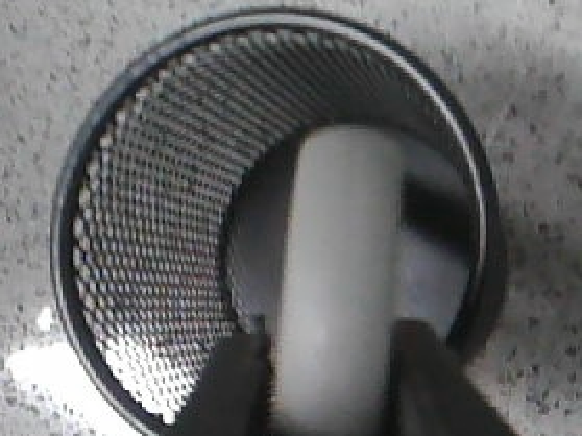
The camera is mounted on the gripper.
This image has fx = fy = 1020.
Q: What distance separates the point at column 44, row 251 from the camera?
A: 12.3 in
Q: What distance separates the point at column 192, row 161 from the camera?
A: 9.9 in
Q: What distance separates the point at column 84, row 307 from the camera?
A: 8.2 in
Q: What distance separates the point at column 309, row 351 from the camera?
A: 4.0 in
